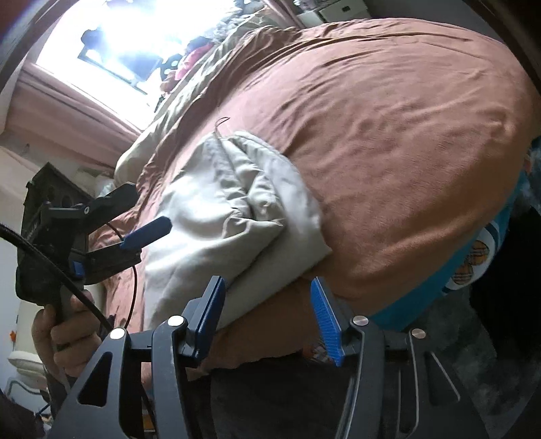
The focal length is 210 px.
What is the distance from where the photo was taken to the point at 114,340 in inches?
2.39

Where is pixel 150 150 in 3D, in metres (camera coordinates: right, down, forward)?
(-0.666, -0.436, 1.010)

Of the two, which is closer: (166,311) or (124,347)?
(124,347)

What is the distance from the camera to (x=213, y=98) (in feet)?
2.312

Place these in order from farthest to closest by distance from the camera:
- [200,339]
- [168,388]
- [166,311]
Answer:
[166,311]
[200,339]
[168,388]

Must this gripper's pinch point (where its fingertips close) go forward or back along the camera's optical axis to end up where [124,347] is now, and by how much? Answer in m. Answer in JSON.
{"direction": "back", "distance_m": 0.071}

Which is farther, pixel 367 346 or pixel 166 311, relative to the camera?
pixel 166 311

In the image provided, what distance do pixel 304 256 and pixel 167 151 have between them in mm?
830

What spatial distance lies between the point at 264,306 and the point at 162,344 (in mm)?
204

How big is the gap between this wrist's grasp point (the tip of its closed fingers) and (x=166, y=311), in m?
0.187

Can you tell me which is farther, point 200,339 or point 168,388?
point 200,339

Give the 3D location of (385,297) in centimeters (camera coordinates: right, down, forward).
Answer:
(13.8, 8.4, 20.6)

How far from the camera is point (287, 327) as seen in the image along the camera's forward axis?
0.793ft

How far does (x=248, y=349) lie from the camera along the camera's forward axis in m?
0.266

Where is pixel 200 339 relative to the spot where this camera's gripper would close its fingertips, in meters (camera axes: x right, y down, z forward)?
(-0.028, 0.009, -0.056)

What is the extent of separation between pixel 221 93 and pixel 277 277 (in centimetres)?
76.4

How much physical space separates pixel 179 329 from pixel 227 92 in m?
0.839

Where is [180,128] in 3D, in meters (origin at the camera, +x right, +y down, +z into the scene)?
(-0.368, -0.416, 0.769)

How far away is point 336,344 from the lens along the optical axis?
72mm

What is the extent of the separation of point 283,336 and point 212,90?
0.863 meters

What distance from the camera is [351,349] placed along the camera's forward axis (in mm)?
67

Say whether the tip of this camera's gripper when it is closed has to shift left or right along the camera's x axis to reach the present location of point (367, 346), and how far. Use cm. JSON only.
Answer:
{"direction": "right", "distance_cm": 3.6}

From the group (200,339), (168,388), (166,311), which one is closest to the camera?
(168,388)

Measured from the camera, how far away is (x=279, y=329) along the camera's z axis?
0.245 meters

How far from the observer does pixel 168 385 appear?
0.046 metres

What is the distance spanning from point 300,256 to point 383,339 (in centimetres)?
16.2

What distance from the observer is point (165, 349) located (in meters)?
0.061
